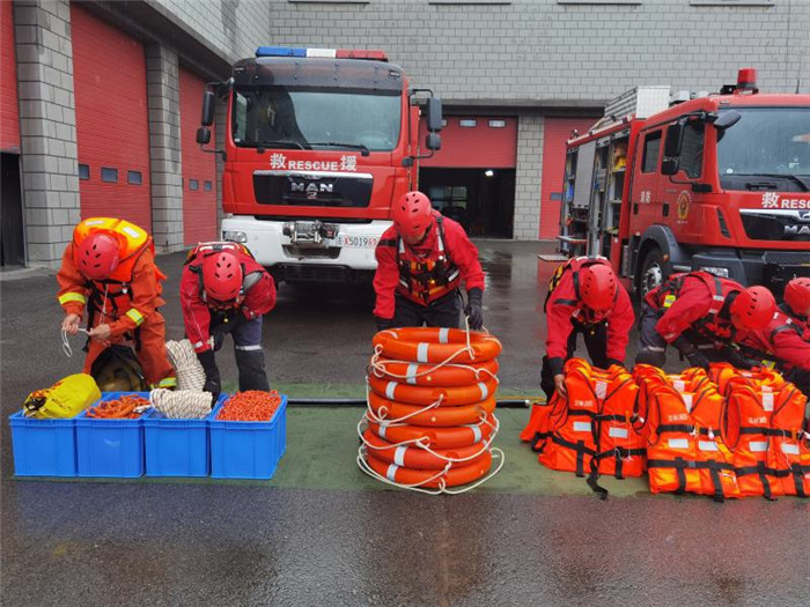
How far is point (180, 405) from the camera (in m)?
3.877
